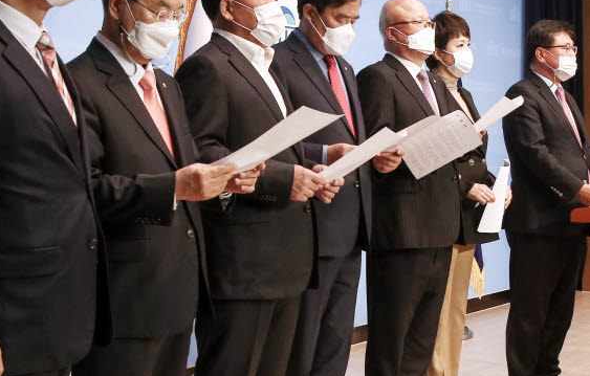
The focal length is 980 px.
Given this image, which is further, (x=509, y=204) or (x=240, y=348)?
(x=509, y=204)

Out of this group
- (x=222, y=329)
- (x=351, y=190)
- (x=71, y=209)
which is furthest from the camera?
(x=351, y=190)

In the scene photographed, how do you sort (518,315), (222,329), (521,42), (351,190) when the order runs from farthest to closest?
(521,42) > (518,315) > (351,190) > (222,329)

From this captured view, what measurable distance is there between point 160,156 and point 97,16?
2.54 metres

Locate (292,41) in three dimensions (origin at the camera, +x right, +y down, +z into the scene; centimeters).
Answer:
(-1, -48, 320)

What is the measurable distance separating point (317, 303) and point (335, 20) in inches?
36.3

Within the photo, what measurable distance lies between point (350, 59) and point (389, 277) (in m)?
3.02

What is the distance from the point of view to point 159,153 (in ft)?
7.49

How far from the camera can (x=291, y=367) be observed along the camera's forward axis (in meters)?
3.03

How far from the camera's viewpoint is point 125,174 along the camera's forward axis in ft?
7.29

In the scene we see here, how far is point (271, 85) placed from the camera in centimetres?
285

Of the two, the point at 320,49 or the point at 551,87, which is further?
the point at 551,87

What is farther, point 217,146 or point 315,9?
point 315,9

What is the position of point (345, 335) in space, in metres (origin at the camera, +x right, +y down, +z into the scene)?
(0.17, 0.49, 3.25)

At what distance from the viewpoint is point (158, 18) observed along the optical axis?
7.59ft

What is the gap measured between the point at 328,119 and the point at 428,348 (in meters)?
1.64

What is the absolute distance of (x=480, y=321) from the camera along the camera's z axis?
22.7ft

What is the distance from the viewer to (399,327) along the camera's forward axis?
3418 millimetres

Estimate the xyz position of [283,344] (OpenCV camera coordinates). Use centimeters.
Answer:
(-3, 44, 276)

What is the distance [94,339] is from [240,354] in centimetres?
60

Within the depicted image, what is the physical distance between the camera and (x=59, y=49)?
439 cm

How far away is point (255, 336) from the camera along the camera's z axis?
2607 millimetres

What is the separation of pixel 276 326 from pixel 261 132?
0.54m
